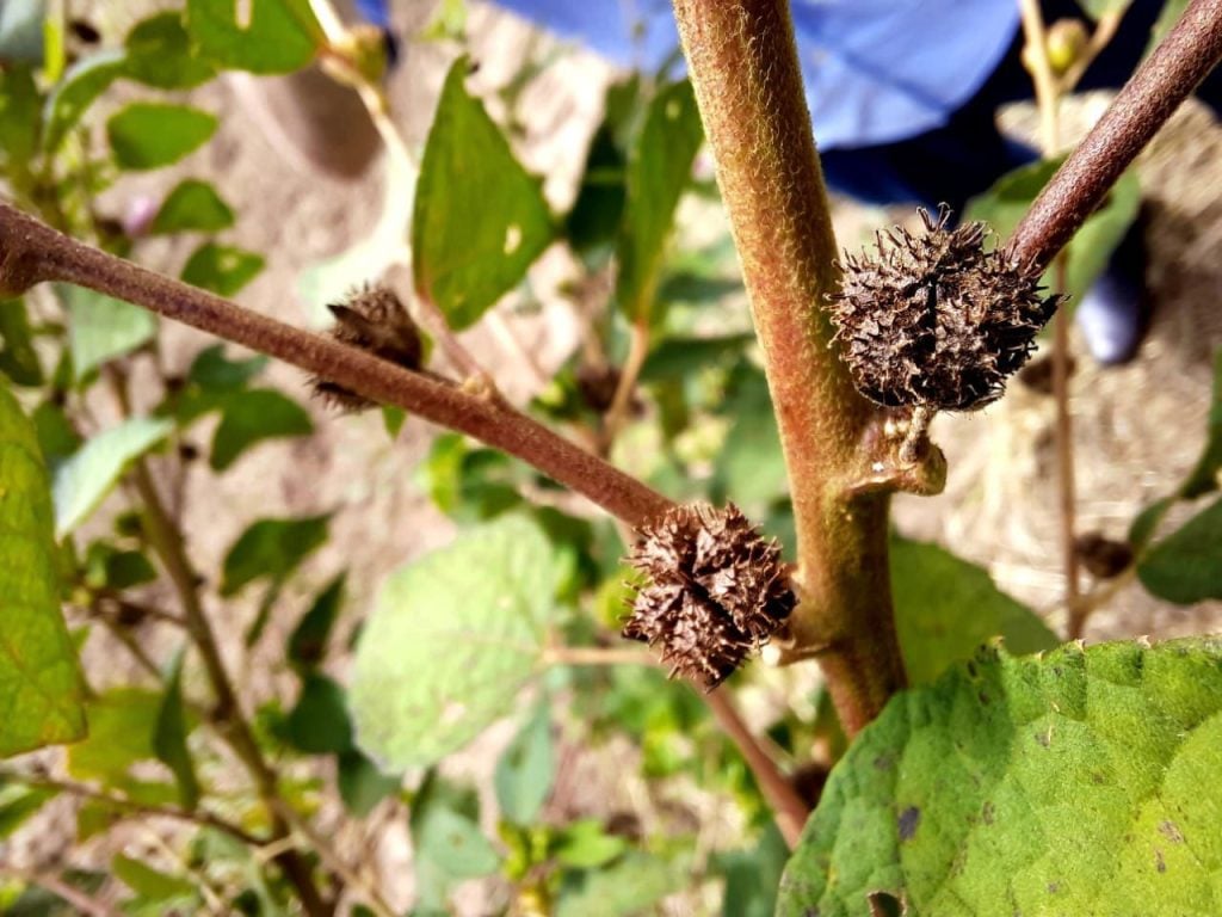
What gripper opening do I need for the dried seed capsule seen at 936,317?
Answer: 1.1 cm.
How far is the green leaf seen at 473,209 from the thin twig seen at 137,807?
A) 6.7 cm B) 11.5 cm C) 3.9 cm
Answer: A) 6.7 cm
